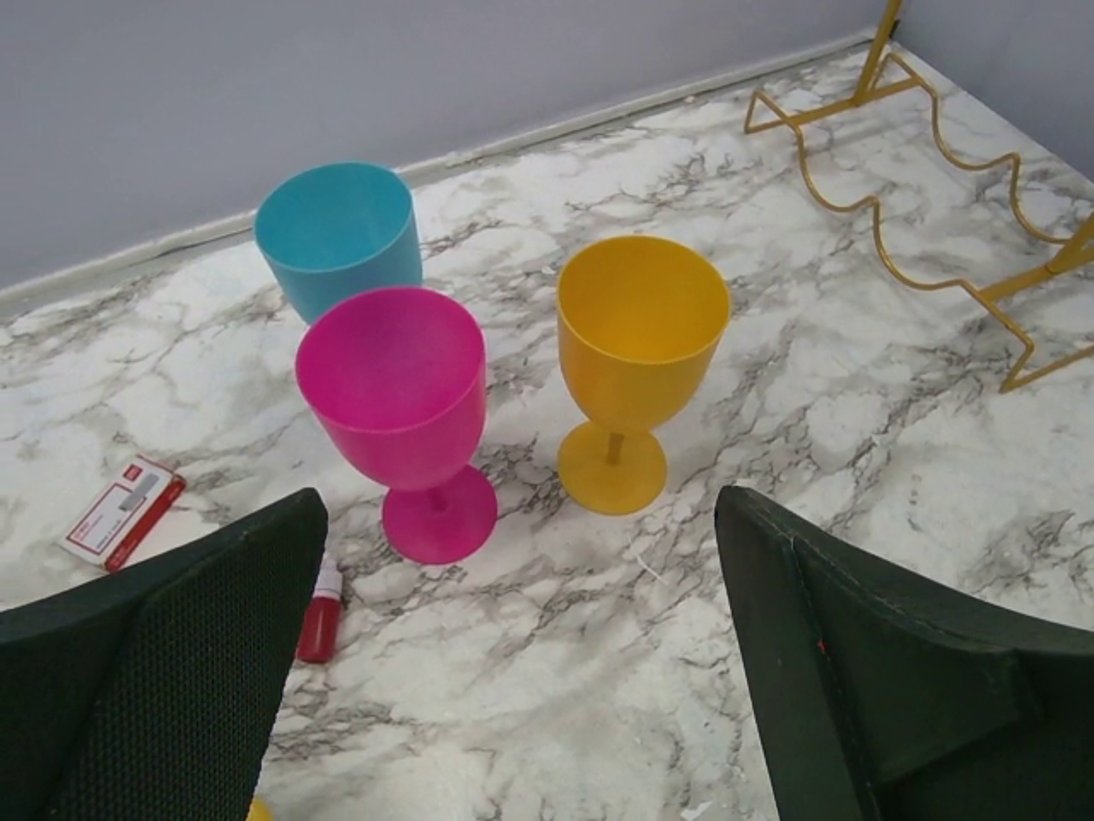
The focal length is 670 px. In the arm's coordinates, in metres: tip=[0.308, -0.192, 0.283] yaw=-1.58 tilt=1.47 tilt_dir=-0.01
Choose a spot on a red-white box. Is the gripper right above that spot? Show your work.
Red-white box: pixel (105, 537)
Spot straight below the gripper: (533, 725)
Offset right in the picture ≈ -0.265 m
Offset up in the picture ≈ 0.106 m
Picture right, in the arm's axes = (cos(yaw), sin(yaw)) = (cos(-1.58), sin(-1.58)) = (-0.009, -1.000)
Picture up, in the arm's axes = (-sin(yaw), cos(yaw)) = (1.000, -0.009)
Move = offset right * picture right + offset up * picture up = -0.265 * (-0.009, -1.000) + 0.106 * (1.000, -0.009) = (0.108, 0.264) m
New position = tip + move = (0.308, -0.192) + (0.108, 0.264) = (0.416, 0.072) m
Distance to move = sqrt(0.108^2 + 0.264^2) = 0.285 m
Lined up (within 0.02 m)? 0.285 >= 0.02, so no
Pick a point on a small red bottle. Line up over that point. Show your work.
Small red bottle: pixel (320, 642)
Spot straight below the gripper: (533, 725)
Offset right in the picture ≈ -0.120 m
Offset up in the picture ≈ 0.042 m
Picture right, in the arm's axes = (cos(yaw), sin(yaw)) = (cos(-1.58), sin(-1.58)) = (-0.009, -1.000)
Picture up, in the arm's axes = (-sin(yaw), cos(yaw)) = (1.000, -0.009)
Move = offset right * picture right + offset up * picture up = -0.120 * (-0.009, -1.000) + 0.042 * (1.000, -0.009) = (0.043, 0.120) m
New position = tip + move = (0.308, -0.192) + (0.043, 0.120) = (0.351, -0.072) m
Distance to move = sqrt(0.043^2 + 0.120^2) = 0.127 m
Lined up already (within 0.02 m)? 0.127 >= 0.02, so no
